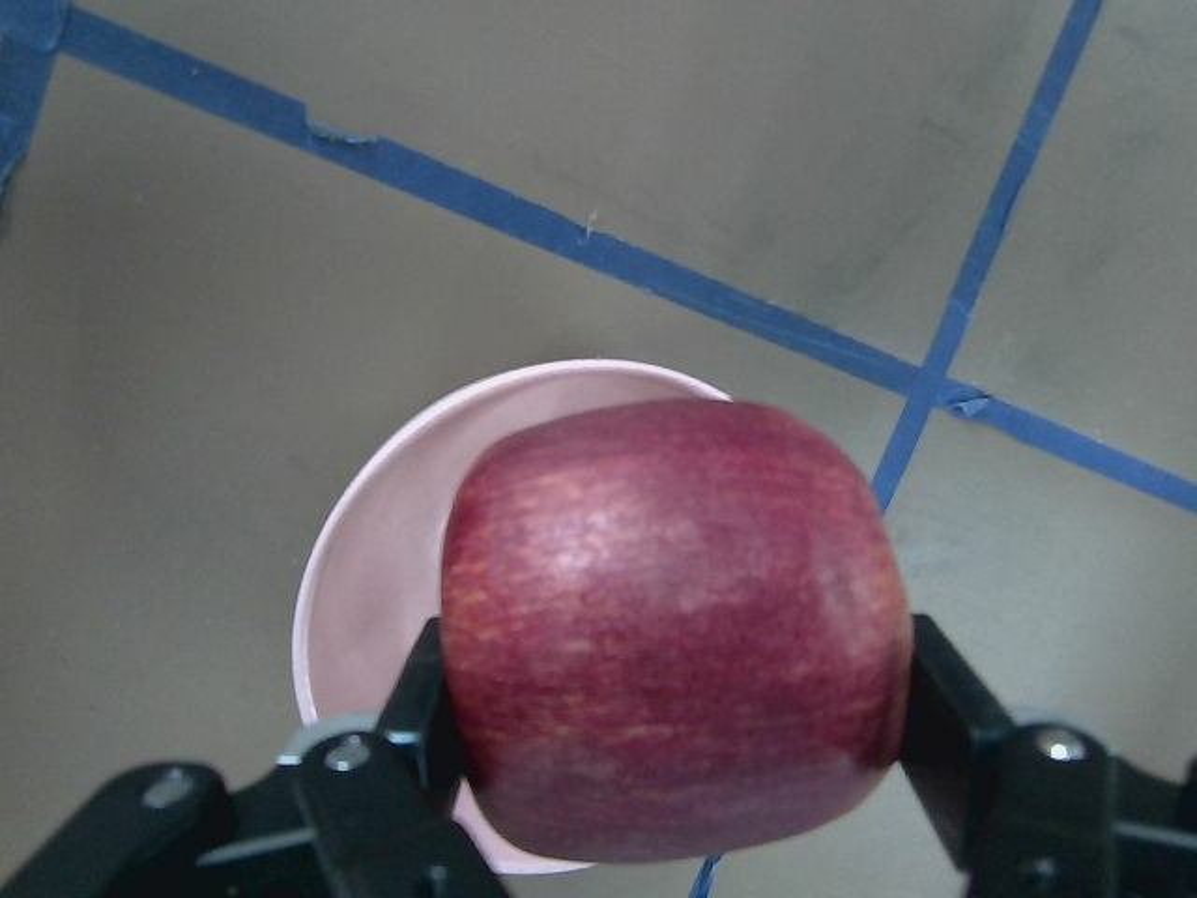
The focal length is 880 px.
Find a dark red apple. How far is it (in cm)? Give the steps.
Pixel: (676, 625)
Opposite edges: (448, 665), (901, 590)
Apparent size = sqrt((901 - 448)**2 + (665 - 590)**2) = 459 px
True size ~ 7.0 cm
Distance from the camera = focal length * true size / apparent size = 880 * 7.0 / 459 = 13.4 cm
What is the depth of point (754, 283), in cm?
24.3
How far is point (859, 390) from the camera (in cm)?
26.1
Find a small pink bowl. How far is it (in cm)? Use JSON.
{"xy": [371, 579], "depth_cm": 20.8}
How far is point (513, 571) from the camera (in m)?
0.128
